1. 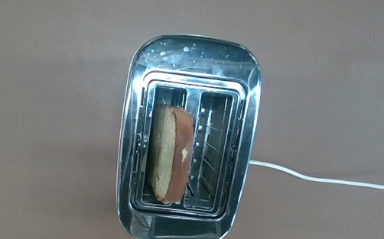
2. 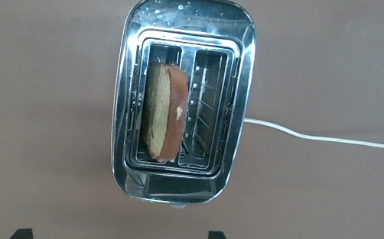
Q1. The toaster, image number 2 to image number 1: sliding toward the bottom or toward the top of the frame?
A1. toward the bottom

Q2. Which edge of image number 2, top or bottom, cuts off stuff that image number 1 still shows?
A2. top

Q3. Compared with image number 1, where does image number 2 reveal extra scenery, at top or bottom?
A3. bottom

